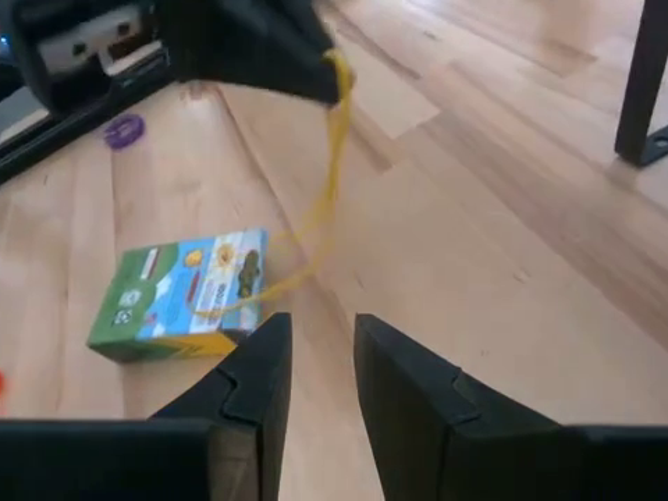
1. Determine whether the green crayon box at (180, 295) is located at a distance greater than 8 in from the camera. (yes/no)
yes
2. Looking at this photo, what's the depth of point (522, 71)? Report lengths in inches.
13.0
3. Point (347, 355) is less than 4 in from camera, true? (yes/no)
no
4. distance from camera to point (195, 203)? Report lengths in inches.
14.2
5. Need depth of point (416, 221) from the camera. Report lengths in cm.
27.5
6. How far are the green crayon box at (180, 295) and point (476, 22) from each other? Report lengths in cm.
32.8
